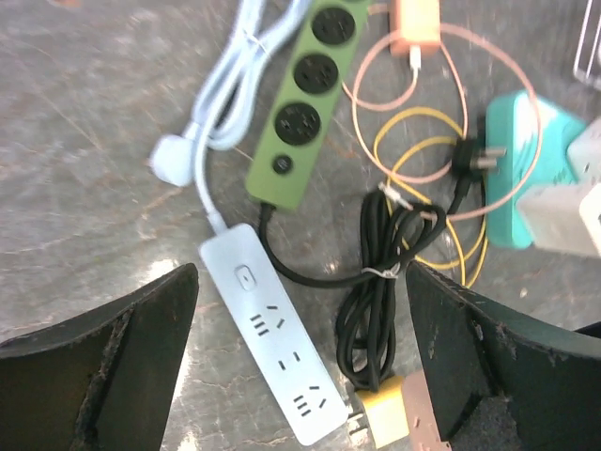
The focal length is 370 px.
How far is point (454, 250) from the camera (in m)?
0.34
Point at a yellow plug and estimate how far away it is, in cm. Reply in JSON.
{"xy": [382, 406], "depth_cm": 29.2}
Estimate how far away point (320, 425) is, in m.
0.28
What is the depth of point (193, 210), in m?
0.30
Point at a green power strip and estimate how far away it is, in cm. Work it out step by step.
Location: (295, 131)
Edge pixels: (280, 88), (334, 107)
Apparent size = √((334 − 280)² + (107 − 88)²) = 57 px
True size ≈ 4.5 cm
Depth = focal length × true size / apparent size = 370 × 4.5 / 57 = 29.2 cm
